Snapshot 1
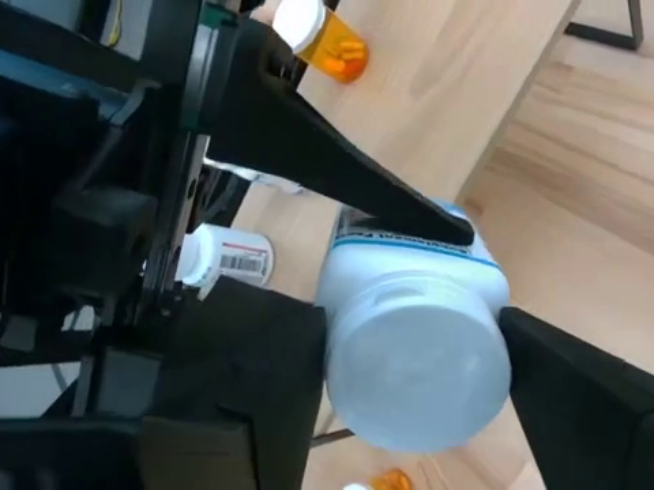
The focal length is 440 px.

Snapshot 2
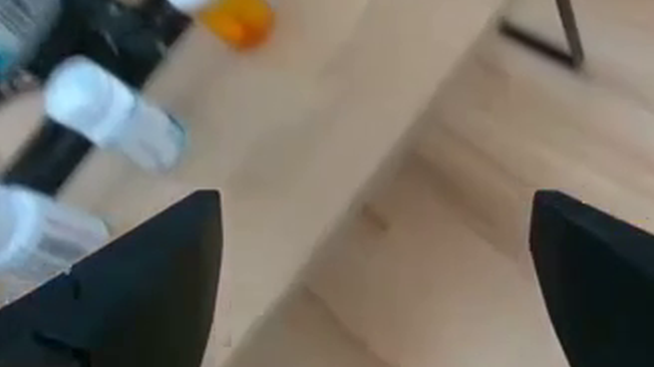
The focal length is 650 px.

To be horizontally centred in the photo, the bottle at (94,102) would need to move right.
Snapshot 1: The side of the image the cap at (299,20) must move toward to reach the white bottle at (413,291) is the right.
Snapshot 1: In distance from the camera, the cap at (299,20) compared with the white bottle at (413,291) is farther.
